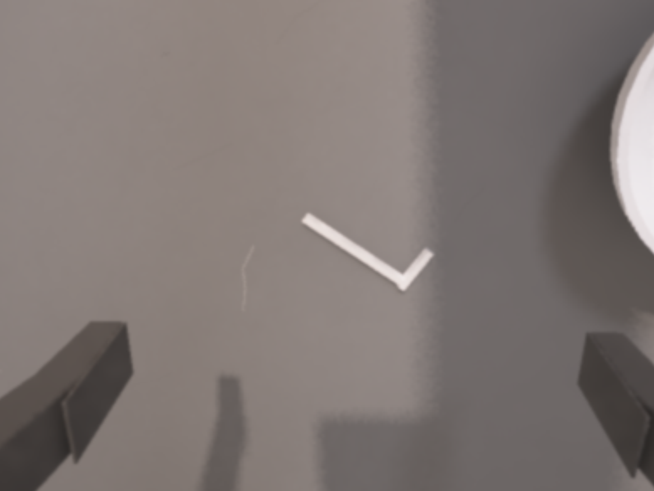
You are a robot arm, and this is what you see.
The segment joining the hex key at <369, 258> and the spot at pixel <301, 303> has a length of 3 cm.
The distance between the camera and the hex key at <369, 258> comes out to 20 cm.
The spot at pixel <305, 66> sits 18 cm from the camera.
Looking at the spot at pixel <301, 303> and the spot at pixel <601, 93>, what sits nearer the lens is the spot at pixel <601, 93>.
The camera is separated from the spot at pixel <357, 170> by 19 cm.
